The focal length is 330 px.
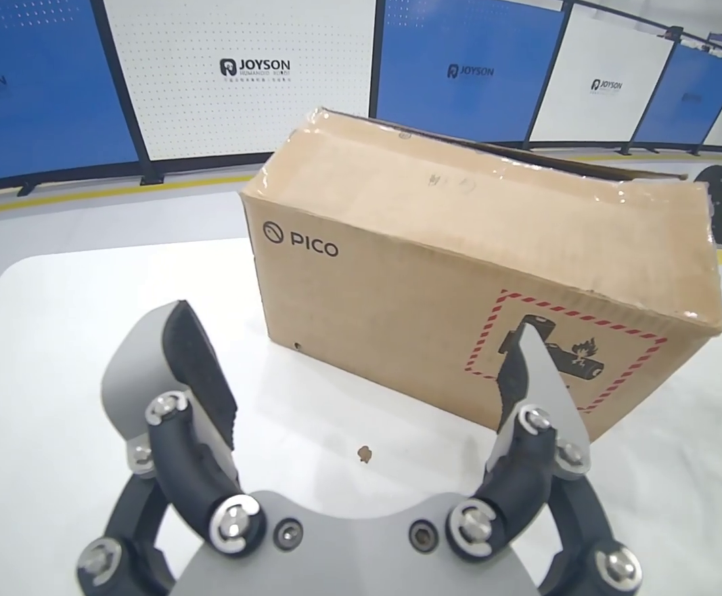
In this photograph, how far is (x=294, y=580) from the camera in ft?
0.167

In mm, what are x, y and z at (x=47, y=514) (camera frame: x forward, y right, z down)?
(210, -231, 159)

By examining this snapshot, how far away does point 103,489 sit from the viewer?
227mm

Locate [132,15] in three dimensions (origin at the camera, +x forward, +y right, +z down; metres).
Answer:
(1.532, -1.155, -1.432)

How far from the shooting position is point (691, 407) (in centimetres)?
31.5

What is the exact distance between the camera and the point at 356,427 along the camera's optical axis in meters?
0.279

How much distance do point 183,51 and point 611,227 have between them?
7.514 feet

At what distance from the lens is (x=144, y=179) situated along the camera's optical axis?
1.983m

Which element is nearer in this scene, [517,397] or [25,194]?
[517,397]

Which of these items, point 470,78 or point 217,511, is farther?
point 470,78

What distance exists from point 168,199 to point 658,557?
89.29 inches

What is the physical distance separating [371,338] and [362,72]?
237.5 centimetres

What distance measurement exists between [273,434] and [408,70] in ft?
8.428

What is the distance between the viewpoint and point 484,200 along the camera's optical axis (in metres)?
0.218

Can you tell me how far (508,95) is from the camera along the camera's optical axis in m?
2.512

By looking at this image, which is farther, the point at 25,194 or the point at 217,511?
the point at 25,194

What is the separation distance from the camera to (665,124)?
319.2 cm

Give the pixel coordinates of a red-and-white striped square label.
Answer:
(616, 364)
